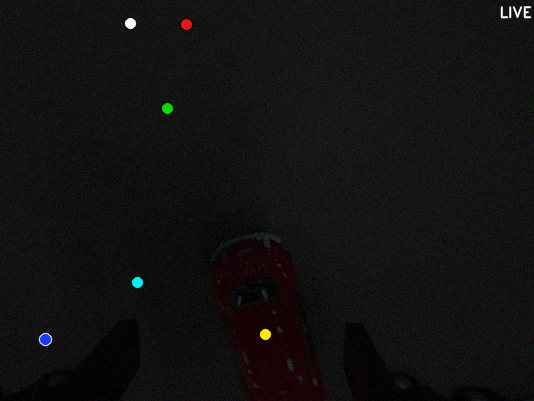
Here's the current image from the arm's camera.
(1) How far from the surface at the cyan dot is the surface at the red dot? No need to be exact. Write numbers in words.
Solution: six inches
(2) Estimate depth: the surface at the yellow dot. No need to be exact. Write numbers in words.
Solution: seven inches
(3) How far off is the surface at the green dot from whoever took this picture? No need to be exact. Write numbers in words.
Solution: eight inches
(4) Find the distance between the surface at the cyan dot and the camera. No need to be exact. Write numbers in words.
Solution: eight inches
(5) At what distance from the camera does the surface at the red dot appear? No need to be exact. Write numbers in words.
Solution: seven inches
